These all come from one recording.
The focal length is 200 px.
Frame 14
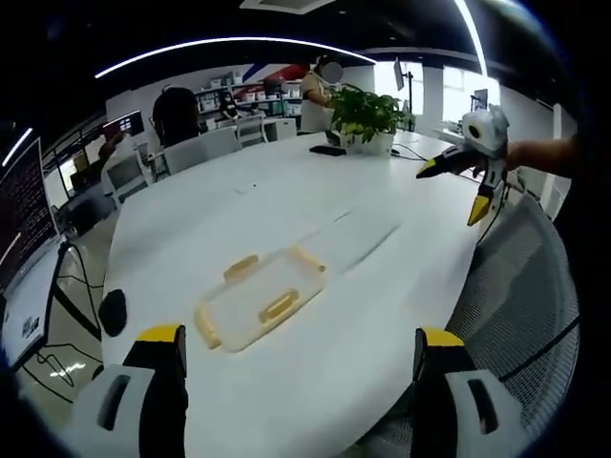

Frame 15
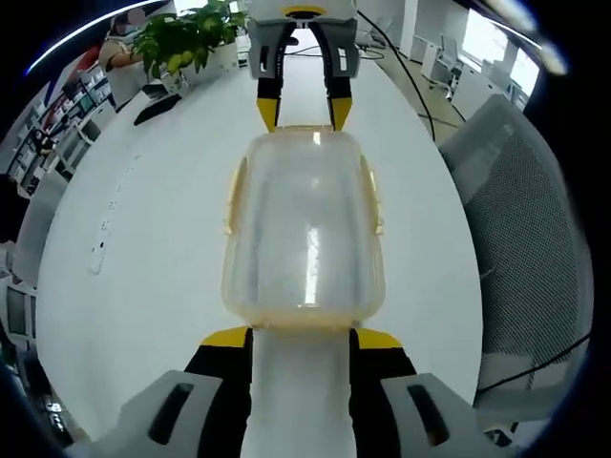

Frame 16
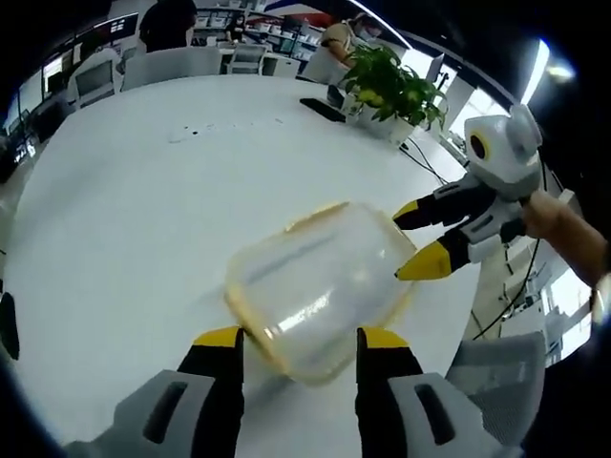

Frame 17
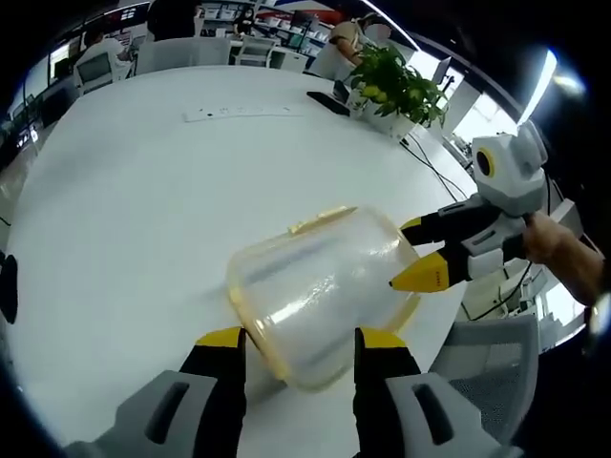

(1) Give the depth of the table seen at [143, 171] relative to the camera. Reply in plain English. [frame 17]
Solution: Along the camera's viewing axis, the table seen at [143, 171] is 20.7 centimetres out.
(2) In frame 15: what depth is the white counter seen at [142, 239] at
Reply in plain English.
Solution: The depth at the white counter seen at [142, 239] is 22.0 centimetres.
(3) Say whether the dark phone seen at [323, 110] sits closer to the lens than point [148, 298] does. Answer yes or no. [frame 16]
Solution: No.
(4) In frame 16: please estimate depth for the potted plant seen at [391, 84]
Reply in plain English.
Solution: The depth of the potted plant seen at [391, 84] is 43.6 centimetres.
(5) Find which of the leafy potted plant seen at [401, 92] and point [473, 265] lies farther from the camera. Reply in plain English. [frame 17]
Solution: Comparing the leafy potted plant seen at [401, 92] with point [473, 265], the object at greater depth is the leafy potted plant seen at [401, 92].
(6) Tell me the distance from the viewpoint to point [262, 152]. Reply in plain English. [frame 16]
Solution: In camera coordinates, point [262, 152] has a depth of 32.6 centimetres.
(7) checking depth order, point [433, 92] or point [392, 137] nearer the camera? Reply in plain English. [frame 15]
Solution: The nearer to the camera, of point [433, 92] and point [392, 137], is point [392, 137].
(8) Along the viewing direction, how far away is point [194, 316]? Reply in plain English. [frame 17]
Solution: Measured from the camera, point [194, 316] is 15.2 centimetres away.
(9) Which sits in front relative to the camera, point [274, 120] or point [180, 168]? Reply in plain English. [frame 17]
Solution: Between point [180, 168] and point [274, 120], the nearer to the camera turns out to be point [180, 168].
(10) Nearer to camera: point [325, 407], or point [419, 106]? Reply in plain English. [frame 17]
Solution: From the camera's viewpoint, the closer of point [325, 407] and point [419, 106] is point [325, 407].
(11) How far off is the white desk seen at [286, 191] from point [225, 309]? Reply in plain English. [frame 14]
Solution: The white desk seen at [286, 191] lies at a distance from point [225, 309] of about 36.9 centimetres.
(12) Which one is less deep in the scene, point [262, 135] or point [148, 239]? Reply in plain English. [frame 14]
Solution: Of point [262, 135] and point [148, 239], the lower depth value goes to point [148, 239].
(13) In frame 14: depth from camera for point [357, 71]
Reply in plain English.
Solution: Point [357, 71] sits 462.2 centimetres from the camera.
